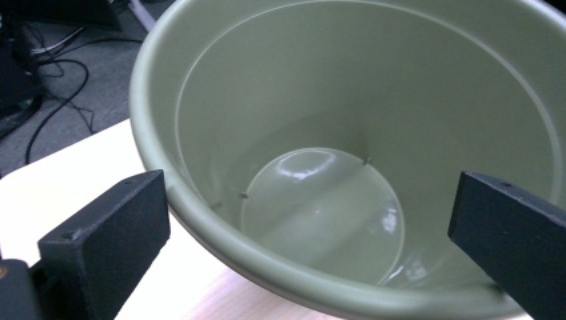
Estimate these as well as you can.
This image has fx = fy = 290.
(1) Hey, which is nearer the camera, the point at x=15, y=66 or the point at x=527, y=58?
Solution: The point at x=527, y=58.
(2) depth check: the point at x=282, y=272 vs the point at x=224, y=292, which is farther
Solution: The point at x=224, y=292.
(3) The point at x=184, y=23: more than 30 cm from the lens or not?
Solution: Nope.
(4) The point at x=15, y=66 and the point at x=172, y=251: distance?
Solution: Approximately 132 cm.
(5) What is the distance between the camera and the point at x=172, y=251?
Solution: Approximately 28 cm.
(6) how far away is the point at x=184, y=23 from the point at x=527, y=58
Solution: Approximately 19 cm.
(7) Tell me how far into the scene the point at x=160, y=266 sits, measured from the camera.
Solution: Approximately 27 cm.
